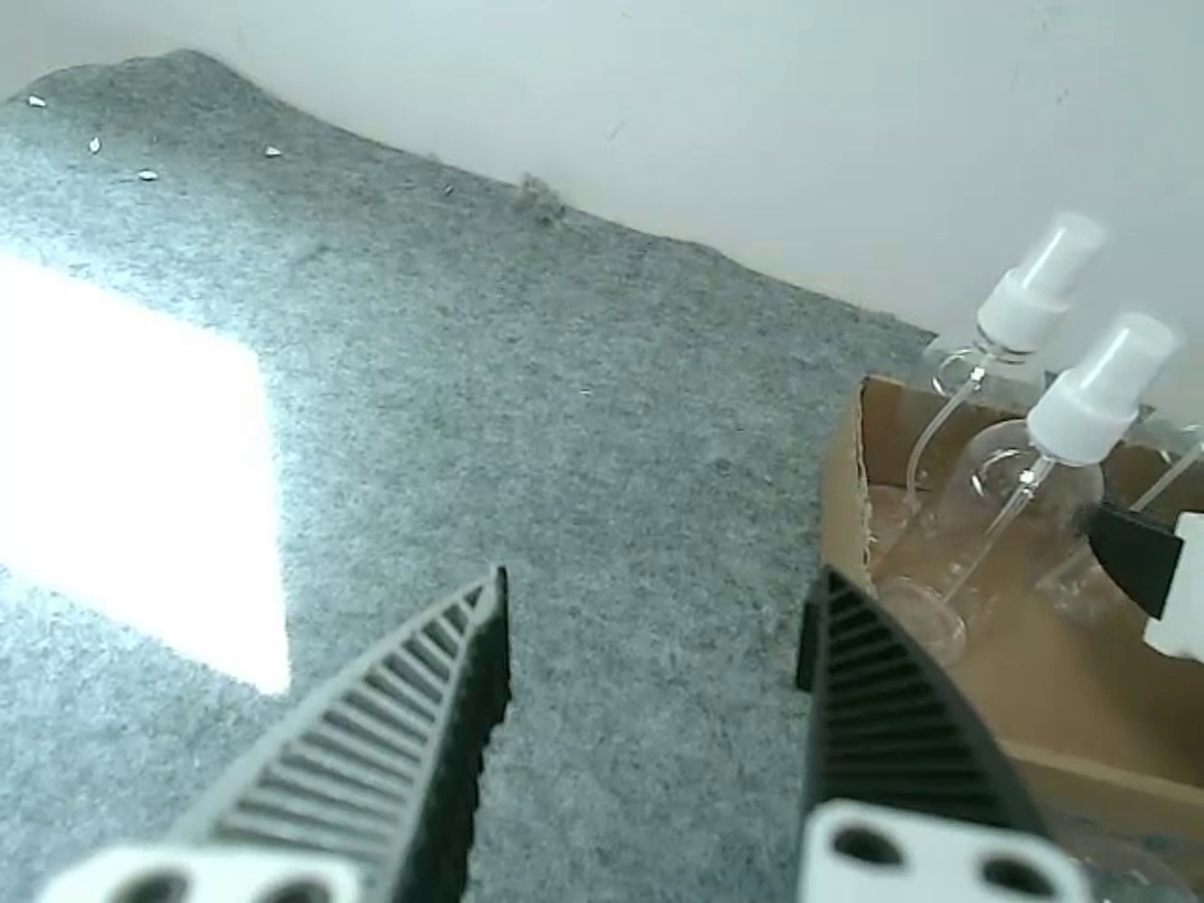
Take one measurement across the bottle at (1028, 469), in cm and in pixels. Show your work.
Real size ~ 3.8 cm
Edges: (988, 427), (1076, 519)
Size in the image = sqrt((1076 - 988)**2 + (519 - 427)**2) = 127 px
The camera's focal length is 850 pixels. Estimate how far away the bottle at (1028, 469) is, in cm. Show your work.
Distance from the camera = focal length * real size / size in the image = 850 * 3.8 / 127 = 25.4 cm
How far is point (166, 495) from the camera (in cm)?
32.0
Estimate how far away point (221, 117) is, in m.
0.518
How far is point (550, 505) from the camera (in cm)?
34.4
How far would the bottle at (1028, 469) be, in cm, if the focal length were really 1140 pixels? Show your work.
Distance from the camera = focal length * real size / size in the image = 1140 * 3.8 / 127 = 34.1 cm
